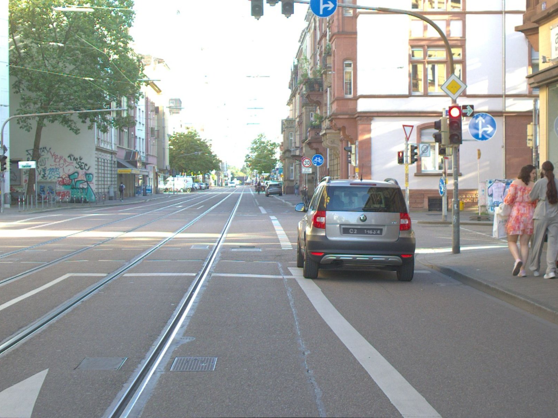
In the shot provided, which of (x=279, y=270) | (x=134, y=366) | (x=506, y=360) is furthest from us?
(x=279, y=270)

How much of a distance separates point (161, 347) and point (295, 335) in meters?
1.47

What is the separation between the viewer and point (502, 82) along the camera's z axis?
58132 mm

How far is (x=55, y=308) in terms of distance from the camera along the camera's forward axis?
45.0ft

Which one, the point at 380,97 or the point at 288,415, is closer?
the point at 288,415

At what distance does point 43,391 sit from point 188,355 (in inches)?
88.9

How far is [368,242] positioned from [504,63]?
41.3 metres

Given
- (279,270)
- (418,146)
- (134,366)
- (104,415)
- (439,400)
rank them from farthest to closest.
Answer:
(418,146) > (279,270) > (134,366) > (439,400) > (104,415)

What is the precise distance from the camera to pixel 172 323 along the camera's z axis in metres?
12.6

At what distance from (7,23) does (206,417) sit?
72.9 m

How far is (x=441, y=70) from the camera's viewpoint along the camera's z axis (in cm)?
5837

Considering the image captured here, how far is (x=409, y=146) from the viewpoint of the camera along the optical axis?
191 feet

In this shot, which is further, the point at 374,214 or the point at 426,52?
the point at 426,52

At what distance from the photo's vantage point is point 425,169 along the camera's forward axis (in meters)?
58.2

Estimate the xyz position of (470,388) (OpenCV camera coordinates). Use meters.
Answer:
(1.44, 1.34, 8.96)

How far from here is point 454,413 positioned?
25.8 feet

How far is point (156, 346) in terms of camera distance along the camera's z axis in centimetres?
1088

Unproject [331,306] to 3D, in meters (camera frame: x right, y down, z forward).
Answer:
(0.66, 1.22, 15.02)

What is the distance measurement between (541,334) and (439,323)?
3.87ft

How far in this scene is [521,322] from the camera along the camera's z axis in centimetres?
1410

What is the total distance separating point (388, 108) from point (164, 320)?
151ft

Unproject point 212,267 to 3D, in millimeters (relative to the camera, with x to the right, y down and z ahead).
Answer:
(-1233, 1076, 22090)

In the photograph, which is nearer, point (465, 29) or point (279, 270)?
point (279, 270)
